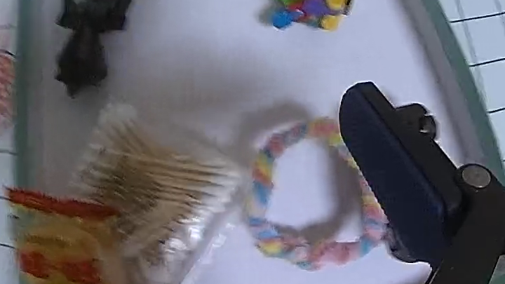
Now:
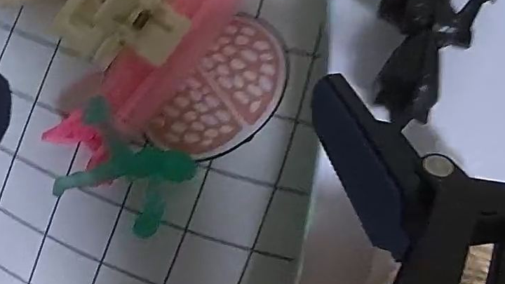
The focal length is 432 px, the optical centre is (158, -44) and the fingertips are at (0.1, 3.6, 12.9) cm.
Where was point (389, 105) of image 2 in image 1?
[66, 81]
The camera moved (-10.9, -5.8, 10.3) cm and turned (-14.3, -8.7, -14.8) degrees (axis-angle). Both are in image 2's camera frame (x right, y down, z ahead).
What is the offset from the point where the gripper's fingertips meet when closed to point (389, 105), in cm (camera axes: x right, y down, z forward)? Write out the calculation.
Match in image 1: (66, 81)
Lens distortion: too large to triangulate
Depth by eye ≈ 13.7 cm
Right of the camera ≈ 8.6 cm
Down from the camera ≈ 5.5 cm
From the fingertips = (right, down, depth) - fingertips = (8.6, 5.5, 13.7) - (0.1, 3.6, 12.9) = (8.5, 1.9, 0.8) cm
Between the fingers? no
